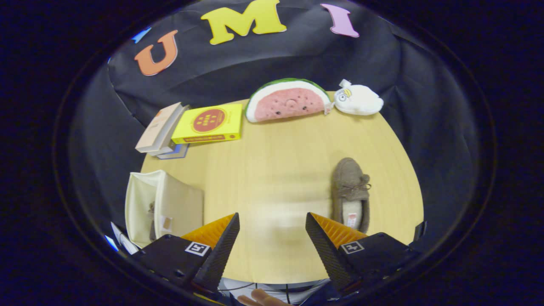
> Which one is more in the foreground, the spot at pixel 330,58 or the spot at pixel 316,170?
Going with the spot at pixel 316,170.
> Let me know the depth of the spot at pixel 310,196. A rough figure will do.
The spot at pixel 310,196 sits about 311 mm away.
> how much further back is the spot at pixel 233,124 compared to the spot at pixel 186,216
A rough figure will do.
181 mm, approximately.
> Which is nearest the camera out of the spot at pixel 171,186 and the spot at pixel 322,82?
The spot at pixel 171,186, it seems.
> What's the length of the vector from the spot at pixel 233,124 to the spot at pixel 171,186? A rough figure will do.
I get 296 mm.
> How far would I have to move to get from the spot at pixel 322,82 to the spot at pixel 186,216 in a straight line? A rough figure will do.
About 868 mm, straight-line.
